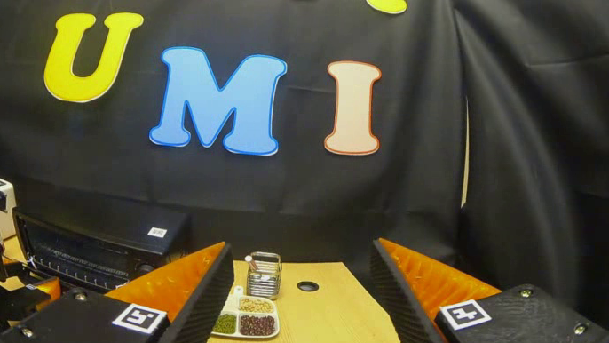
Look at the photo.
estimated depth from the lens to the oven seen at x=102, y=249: 37.2 cm
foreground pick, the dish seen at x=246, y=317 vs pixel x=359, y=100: the dish seen at x=246, y=317
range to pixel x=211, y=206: 72.9 cm
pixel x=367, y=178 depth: 80.9 cm
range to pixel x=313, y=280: 69.6 cm
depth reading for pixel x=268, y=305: 53.7 cm
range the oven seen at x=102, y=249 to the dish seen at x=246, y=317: 29.8 cm
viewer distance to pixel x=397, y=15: 79.8 cm
